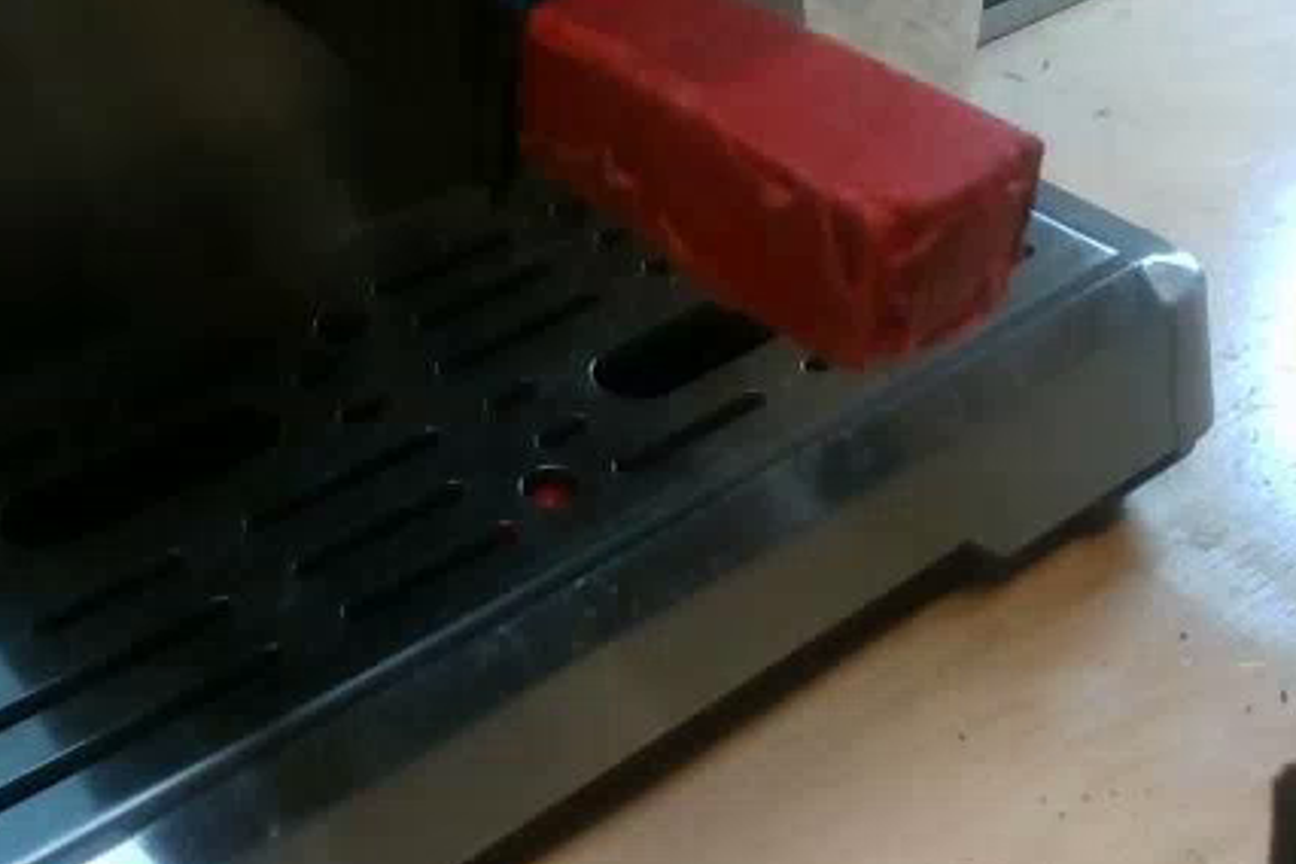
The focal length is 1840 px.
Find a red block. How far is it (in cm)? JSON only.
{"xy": [835, 196], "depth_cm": 14.6}
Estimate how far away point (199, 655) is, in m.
0.30
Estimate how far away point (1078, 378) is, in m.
0.37
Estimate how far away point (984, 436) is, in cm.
35.6
